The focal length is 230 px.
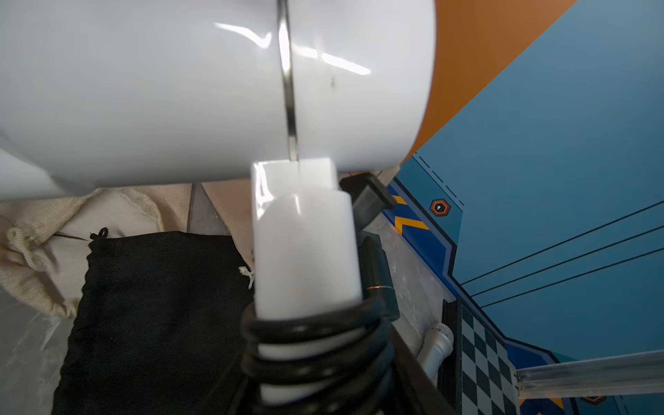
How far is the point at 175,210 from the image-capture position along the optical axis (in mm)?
321

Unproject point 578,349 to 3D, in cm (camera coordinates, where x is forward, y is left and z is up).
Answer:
(52.3, -57.1, -30.8)

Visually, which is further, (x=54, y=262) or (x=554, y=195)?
(x=554, y=195)

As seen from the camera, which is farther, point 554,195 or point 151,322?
point 554,195

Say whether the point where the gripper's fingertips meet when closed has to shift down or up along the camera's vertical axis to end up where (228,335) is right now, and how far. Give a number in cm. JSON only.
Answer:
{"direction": "down", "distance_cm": 9.7}

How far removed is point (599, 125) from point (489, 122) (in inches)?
6.01

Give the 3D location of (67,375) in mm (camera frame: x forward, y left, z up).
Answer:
(191, 211, -132)

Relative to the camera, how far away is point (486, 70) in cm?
43.6

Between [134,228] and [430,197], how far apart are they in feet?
1.880

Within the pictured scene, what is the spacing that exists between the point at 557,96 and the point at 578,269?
1.066 ft

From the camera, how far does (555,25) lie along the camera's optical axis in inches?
14.72

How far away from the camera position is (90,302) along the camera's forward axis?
204mm

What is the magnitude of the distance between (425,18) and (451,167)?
1.769 feet

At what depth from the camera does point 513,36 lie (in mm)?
402

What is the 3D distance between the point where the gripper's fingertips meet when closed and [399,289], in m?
0.451

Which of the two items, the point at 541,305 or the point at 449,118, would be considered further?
the point at 541,305

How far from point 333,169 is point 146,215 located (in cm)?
29.5

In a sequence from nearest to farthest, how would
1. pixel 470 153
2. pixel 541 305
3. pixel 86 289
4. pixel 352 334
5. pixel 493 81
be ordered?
pixel 352 334, pixel 86 289, pixel 493 81, pixel 470 153, pixel 541 305

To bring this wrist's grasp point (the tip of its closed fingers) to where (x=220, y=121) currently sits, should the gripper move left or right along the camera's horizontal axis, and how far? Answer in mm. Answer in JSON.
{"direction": "left", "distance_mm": 26}

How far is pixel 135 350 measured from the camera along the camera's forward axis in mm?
225

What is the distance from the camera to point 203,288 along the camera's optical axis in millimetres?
285

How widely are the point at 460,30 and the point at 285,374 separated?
57.3 centimetres

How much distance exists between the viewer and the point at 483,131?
47.3 centimetres

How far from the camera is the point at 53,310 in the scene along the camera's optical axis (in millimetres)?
212

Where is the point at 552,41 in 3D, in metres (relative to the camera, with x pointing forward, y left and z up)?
(0.382, -0.375, 0.247)

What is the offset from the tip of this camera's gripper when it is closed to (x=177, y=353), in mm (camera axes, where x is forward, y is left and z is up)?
(148, 155, -98)

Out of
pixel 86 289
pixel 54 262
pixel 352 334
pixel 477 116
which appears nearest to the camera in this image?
pixel 352 334
